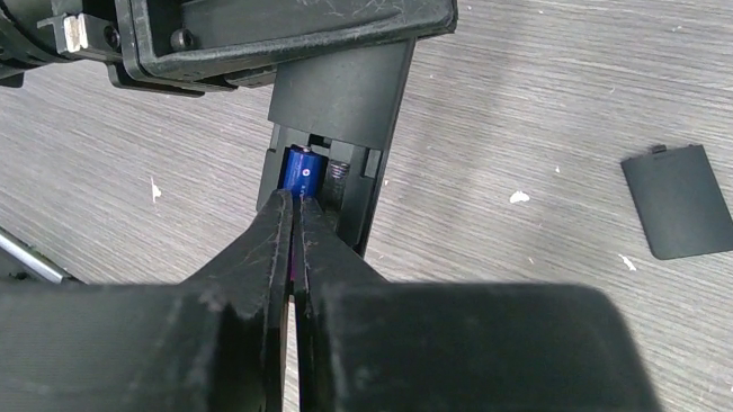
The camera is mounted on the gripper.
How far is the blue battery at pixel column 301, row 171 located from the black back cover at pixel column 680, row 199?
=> Roughly 230 millimetres.
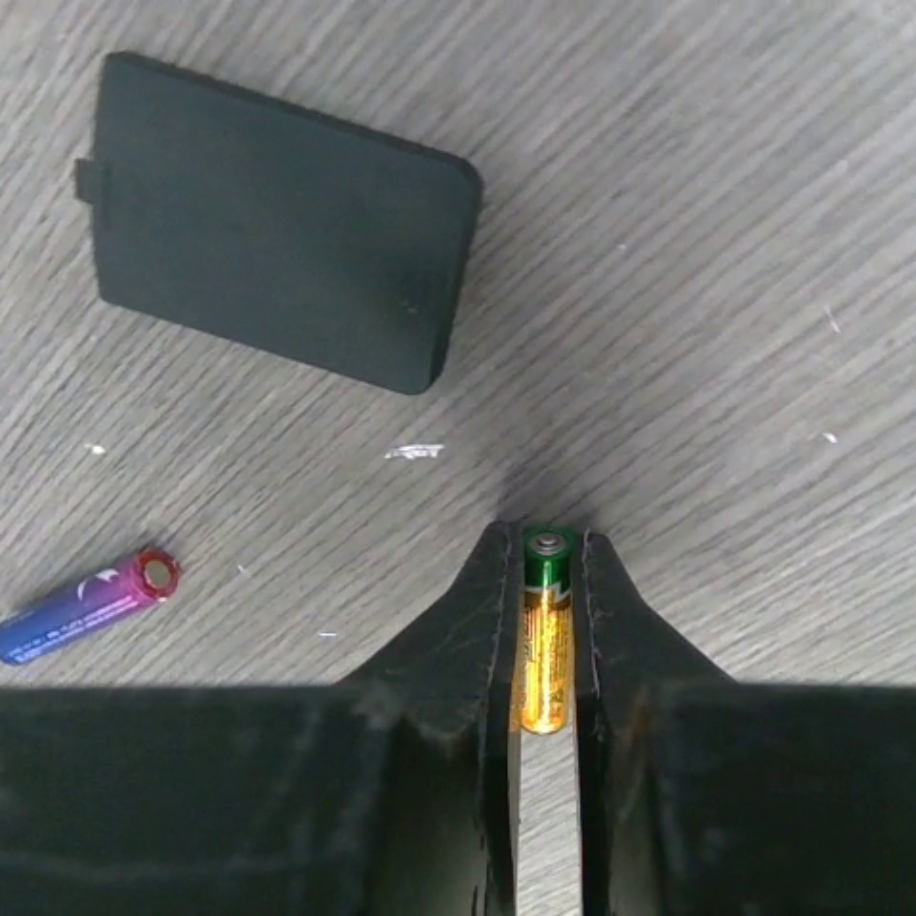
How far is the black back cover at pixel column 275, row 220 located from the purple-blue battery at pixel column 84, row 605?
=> Roughly 89 millimetres.
